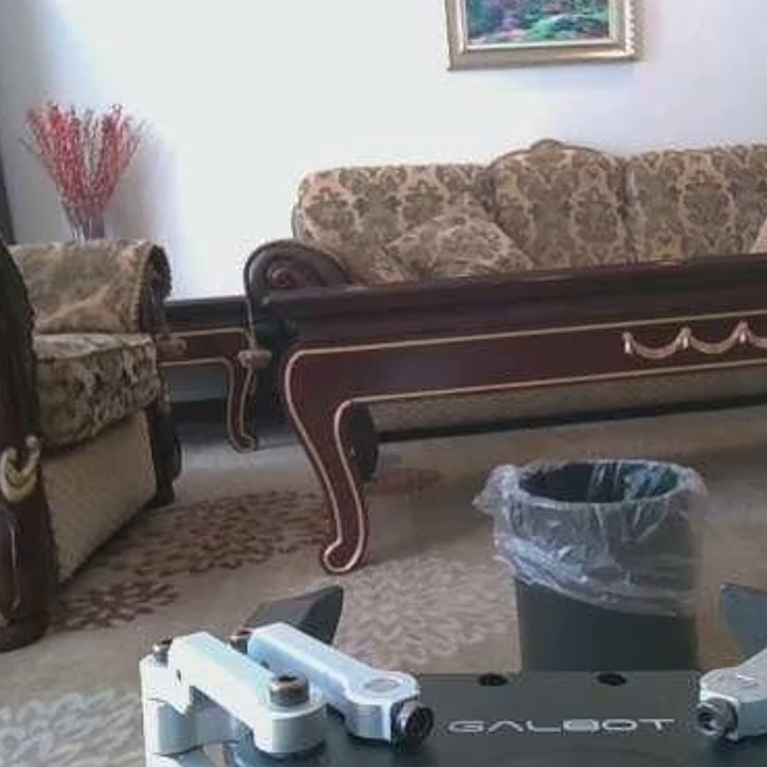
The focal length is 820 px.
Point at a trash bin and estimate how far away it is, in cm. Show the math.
Location: (597, 539)
Endpoints: (510, 565), (701, 565)
Apparent span = 701 - 510 = 191 px
Physical span ≈ 20.8 cm
Depth = focal length * physical span / apparent span = 820 * 20.8 / 191 = 89.3 cm
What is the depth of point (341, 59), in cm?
330.7
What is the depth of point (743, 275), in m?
1.479
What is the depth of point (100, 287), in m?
1.907
